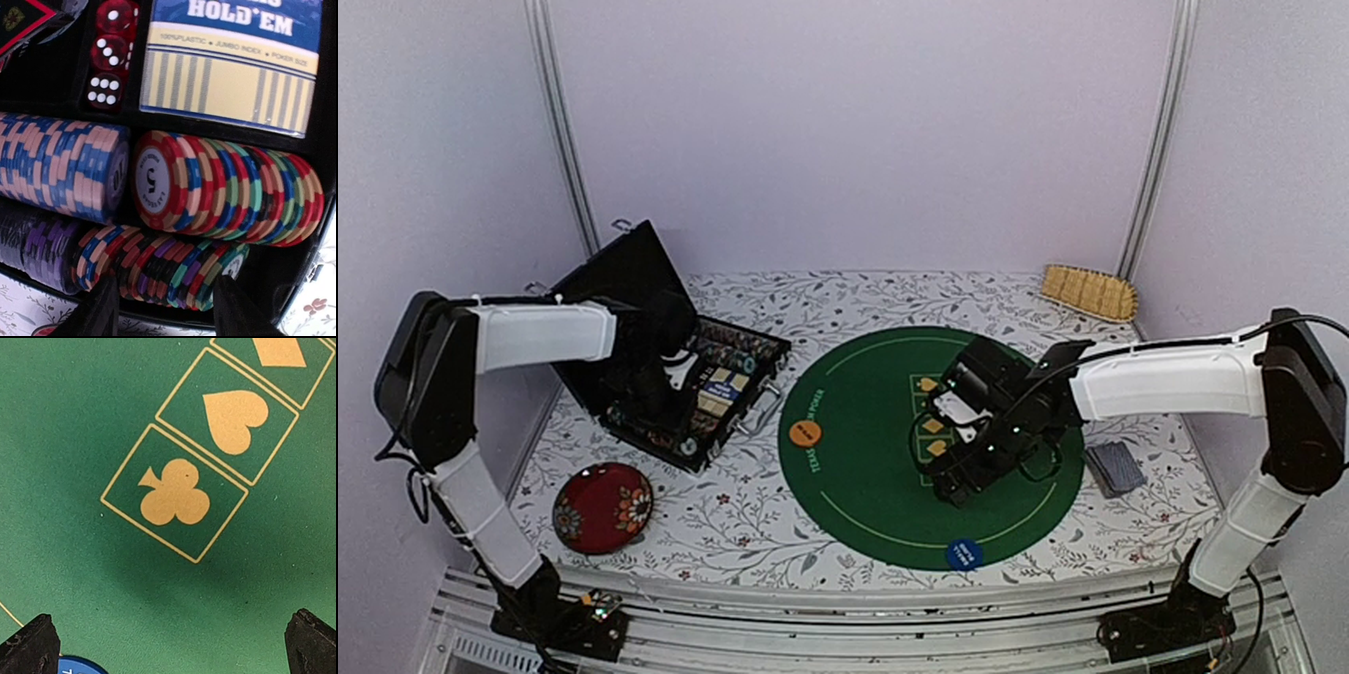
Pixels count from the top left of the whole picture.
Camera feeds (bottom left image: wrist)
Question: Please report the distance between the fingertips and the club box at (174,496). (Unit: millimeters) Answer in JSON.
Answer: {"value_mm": 59}

